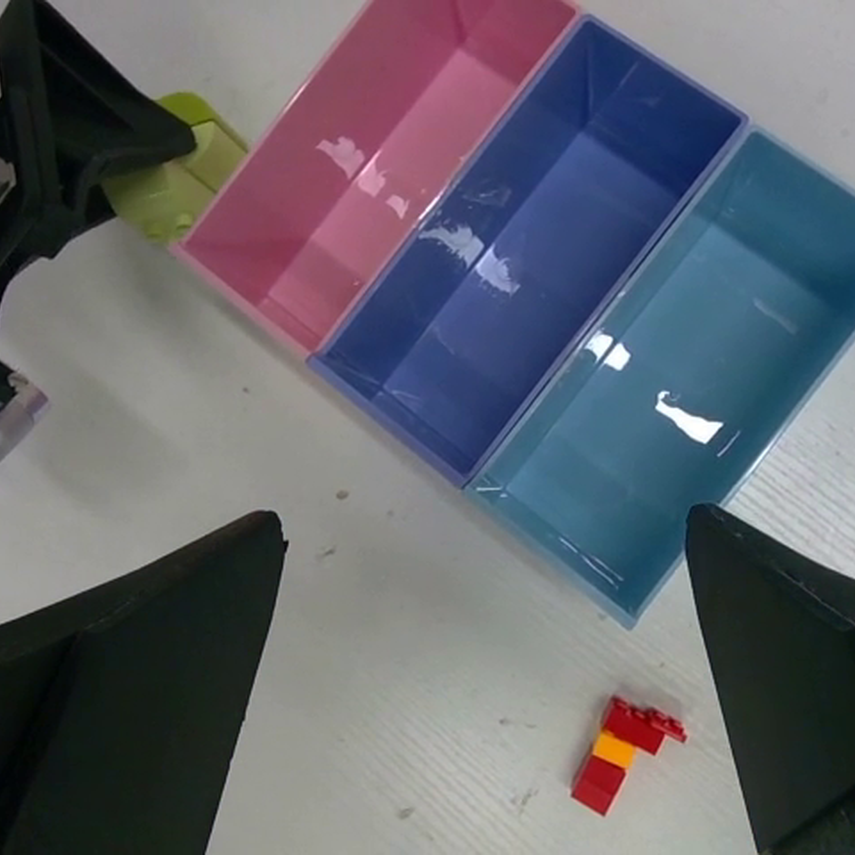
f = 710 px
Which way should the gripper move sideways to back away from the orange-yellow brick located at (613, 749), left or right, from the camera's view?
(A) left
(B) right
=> (A)
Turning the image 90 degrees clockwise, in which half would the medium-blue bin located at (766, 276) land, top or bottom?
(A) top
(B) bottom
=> (B)
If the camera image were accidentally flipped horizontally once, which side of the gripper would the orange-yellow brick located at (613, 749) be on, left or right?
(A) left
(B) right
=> (A)
